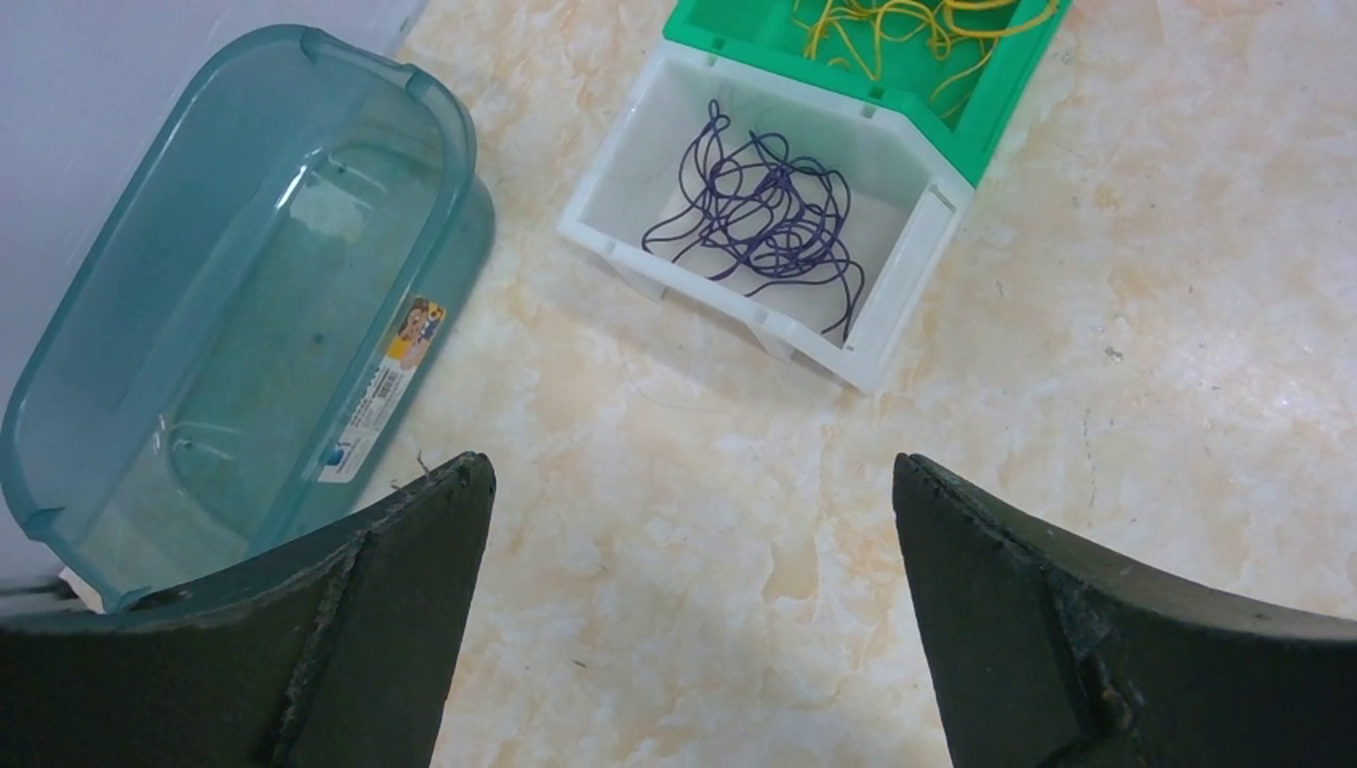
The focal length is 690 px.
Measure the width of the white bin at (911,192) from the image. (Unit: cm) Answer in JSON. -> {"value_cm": 12.0}
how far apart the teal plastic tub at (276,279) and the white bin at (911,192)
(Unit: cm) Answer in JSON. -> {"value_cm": 45.8}
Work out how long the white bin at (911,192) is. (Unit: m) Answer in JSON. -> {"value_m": 0.182}
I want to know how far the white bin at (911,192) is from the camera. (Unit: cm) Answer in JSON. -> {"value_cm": 36.7}
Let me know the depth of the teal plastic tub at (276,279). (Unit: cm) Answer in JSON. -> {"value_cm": 52.0}
